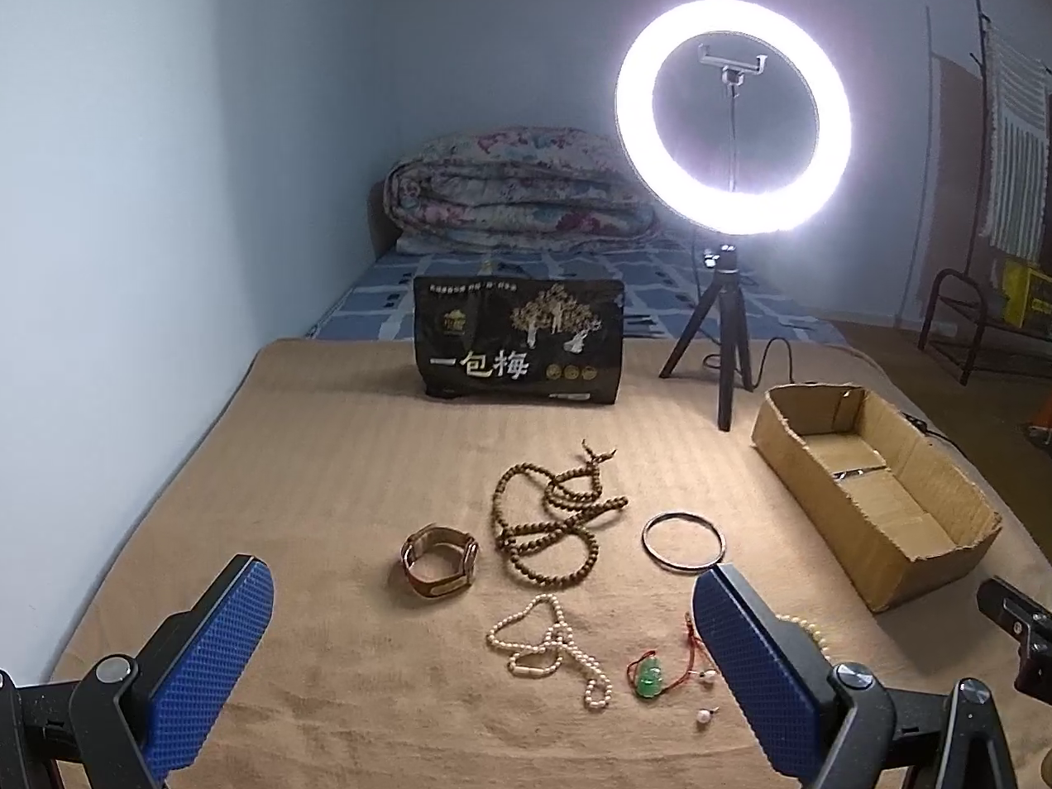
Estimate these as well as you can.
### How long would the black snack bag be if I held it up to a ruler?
About 232 millimetres.

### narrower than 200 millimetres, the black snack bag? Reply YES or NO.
YES.

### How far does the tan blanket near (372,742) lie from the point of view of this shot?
About 254 millimetres.

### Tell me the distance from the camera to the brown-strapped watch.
About 386 millimetres.

